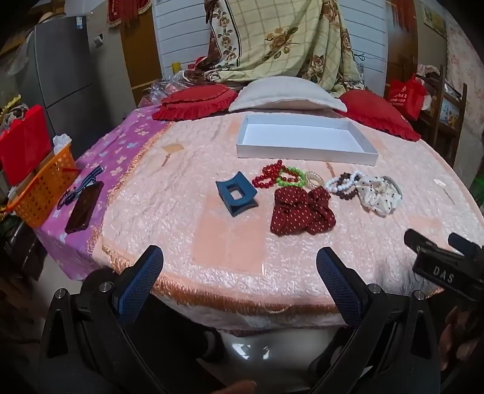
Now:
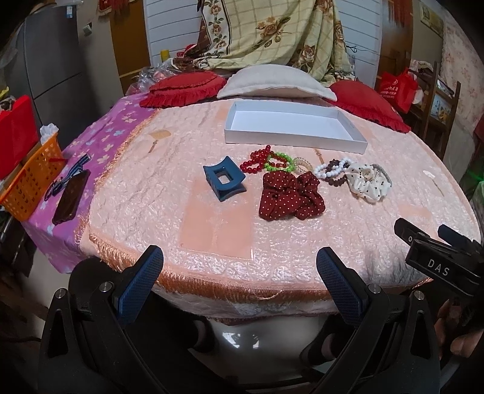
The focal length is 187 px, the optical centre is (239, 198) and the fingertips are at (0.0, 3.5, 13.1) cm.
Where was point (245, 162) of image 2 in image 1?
[257, 177]
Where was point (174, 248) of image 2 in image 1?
[186, 262]
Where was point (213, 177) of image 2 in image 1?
[225, 192]
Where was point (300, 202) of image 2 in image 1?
[311, 218]
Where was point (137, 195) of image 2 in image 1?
[150, 209]
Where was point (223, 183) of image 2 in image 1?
[235, 199]
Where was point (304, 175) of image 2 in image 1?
[315, 189]
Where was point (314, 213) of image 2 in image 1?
[325, 227]
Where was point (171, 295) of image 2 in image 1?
[182, 307]
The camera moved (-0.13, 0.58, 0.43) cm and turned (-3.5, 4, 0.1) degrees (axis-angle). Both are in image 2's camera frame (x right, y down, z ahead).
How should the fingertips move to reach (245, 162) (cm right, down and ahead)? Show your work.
Same point in image 1: (257, 177)
Lens distortion: small
Without the rotation = (257, 177) rotated by (3.5, -4, -0.1) degrees = (244, 165)
Parallax in y = 165 − 162 = 3 px, too small to triangulate
Depth by eye ≈ 33.2 cm
Right of the camera = (x − centre x) × depth / focal length = (245 − 239) × 33.2 / 187 = 1.1 cm
Down from the camera = (y − centre y) × depth / focal length = (162 − 198) × 33.2 / 187 = -6.4 cm
From the fingertips = (right, down, depth) − fingertips = (1.1, -6.4, 33.2) − (0.0, 3.5, 13.1) = (1.1, -9.9, 20.1) cm
Between the fingers? no
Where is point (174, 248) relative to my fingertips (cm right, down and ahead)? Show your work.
Same point in image 1: (186, 262)
Lens distortion: small
Without the rotation = (186, 262) rotated by (3.5, -4, -0.1) degrees = (173, 251)
Parallax in y = 251 − 248 = 3 px, too small to triangulate
Depth by eye ≈ 22.5 cm
Right of the camera ≈ -8.5 cm
Down from the camera ≈ 6.4 cm
From the fingertips = (right, down, depth) − fingertips = (-8.5, 6.4, 22.5) − (0.0, 3.5, 13.1) = (-8.5, 2.9, 9.4) cm
Between the fingers? no
